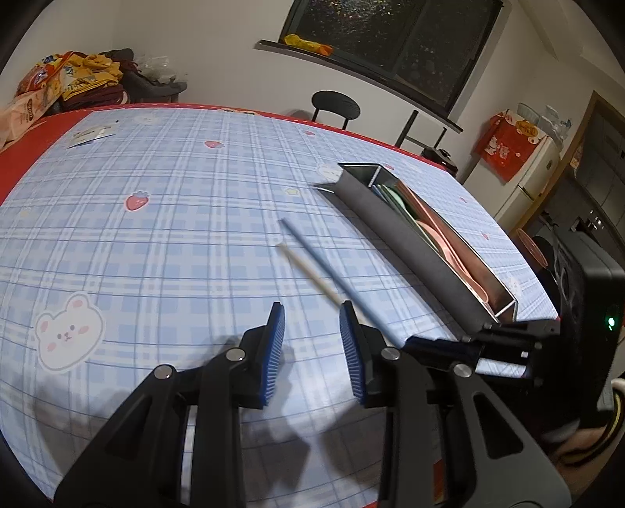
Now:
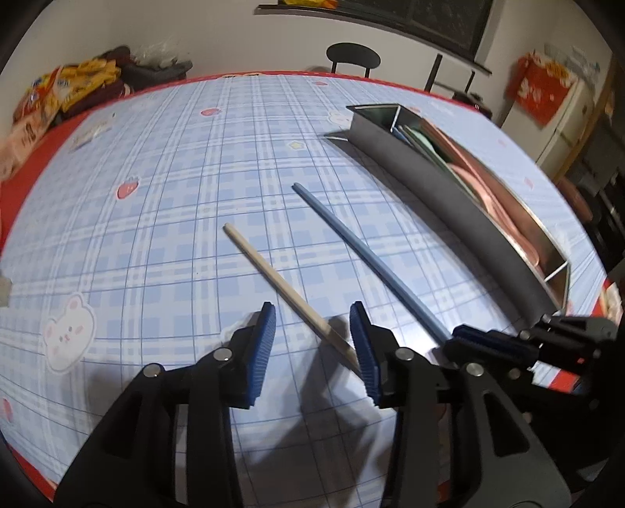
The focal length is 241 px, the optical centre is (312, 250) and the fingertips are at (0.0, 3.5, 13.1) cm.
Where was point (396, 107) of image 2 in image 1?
[376, 167]
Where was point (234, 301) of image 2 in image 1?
[247, 318]
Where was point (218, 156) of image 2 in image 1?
[224, 190]
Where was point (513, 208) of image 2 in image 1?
[468, 258]
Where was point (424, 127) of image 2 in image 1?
[398, 187]
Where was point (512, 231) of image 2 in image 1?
[467, 275]
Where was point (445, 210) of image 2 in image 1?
[411, 258]
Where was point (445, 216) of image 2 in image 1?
[411, 263]
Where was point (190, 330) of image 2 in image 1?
[207, 340]
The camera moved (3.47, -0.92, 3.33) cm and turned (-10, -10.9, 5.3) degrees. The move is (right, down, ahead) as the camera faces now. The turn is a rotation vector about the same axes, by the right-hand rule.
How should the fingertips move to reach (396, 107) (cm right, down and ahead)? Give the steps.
Same point in image 1: (376, 167)
Lens distortion: too large to triangulate
Depth by eye ≈ 24.9 cm
Right of the camera ≈ 10.5 cm
Down from the camera ≈ -17.8 cm
Offset = (right, down, depth) - fingertips = (10.5, -17.8, 24.9) - (0.0, 3.5, 13.1) = (10.5, -21.3, 11.8) cm
Between the fingers? no
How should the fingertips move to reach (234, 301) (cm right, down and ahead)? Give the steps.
Same point in image 1: (247, 318)
Lens distortion: small
Corrected for the turn = (247, 318) rotated by (10, 10.9, -5.3) degrees = (300, 276)
Parallax in x = 300 - 234 = 66 px
Pixels from centre = 300 - 312 = -12 px
Depth = (focal length · move right - pixels from centre · move ahead) / parallax = (241 · 3.47 - (-12) · 3.33) / 66 = (836.27 - (-39.96)) / 66 = 876.23 / 66 = 13.3 cm
Right of the camera ≈ -4.6 cm
Down from the camera ≈ 3.0 cm
Offset = (right, down, depth) - fingertips = (-4.6, 3.0, 13.3) - (0.0, 3.5, 13.1) = (-4.6, -0.5, 0.2) cm
Between the fingers? maybe
